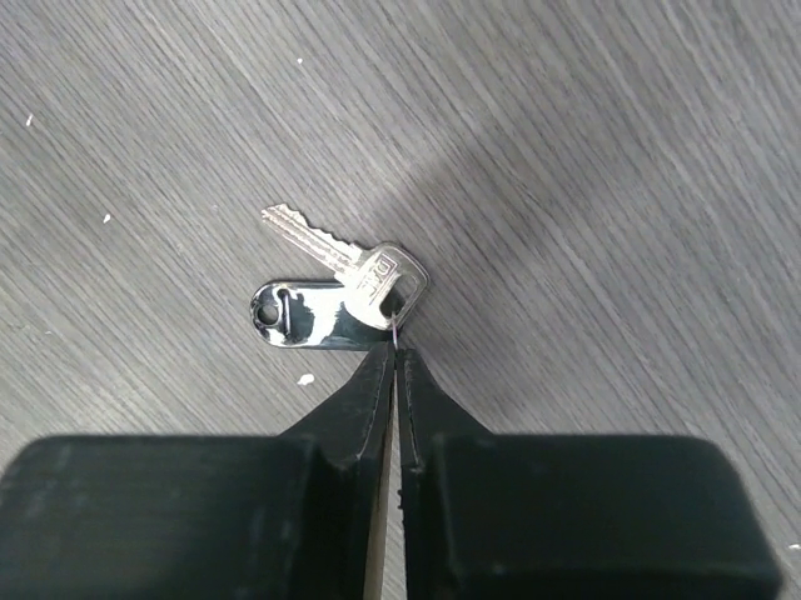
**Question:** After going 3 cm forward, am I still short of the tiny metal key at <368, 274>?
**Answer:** no

